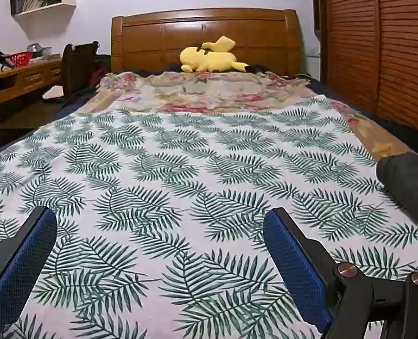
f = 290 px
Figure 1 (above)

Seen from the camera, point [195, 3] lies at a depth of 6 feet.
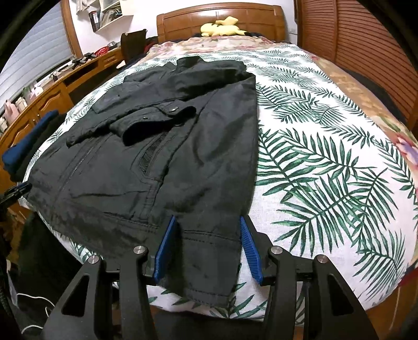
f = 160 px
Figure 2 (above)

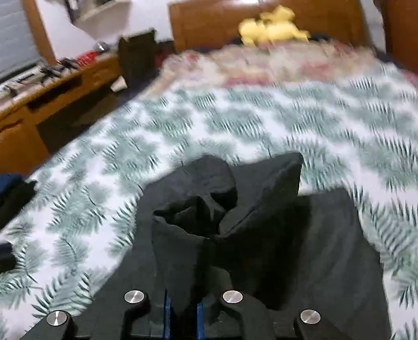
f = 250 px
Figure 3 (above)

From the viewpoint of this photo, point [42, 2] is 5 feet away.
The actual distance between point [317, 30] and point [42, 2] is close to 7 feet.
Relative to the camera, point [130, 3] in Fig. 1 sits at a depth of 6 feet.
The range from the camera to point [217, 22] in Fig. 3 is 6 feet.
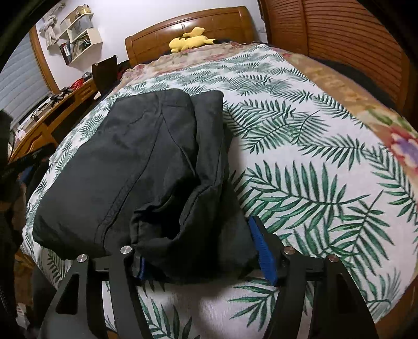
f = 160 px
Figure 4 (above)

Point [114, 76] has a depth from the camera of 4 feet.
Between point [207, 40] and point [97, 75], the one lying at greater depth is point [207, 40].
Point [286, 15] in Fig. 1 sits 6 feet from the camera.
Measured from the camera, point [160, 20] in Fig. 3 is 6 feet away.
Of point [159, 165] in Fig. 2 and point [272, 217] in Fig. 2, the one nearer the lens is point [272, 217] in Fig. 2.
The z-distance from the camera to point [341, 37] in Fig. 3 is 5 feet.
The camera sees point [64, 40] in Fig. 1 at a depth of 6 feet.
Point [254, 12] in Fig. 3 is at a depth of 5 feet.
